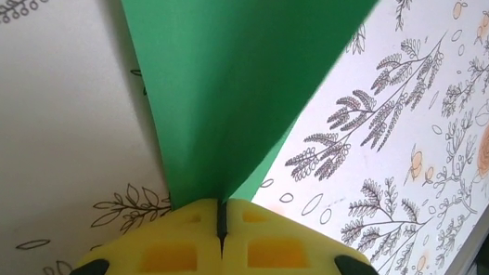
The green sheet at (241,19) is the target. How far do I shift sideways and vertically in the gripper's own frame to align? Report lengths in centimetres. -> right by 0.5, up by 4.7
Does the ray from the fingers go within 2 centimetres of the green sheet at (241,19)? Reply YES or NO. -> NO
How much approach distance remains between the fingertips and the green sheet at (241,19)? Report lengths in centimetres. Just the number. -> 2.0
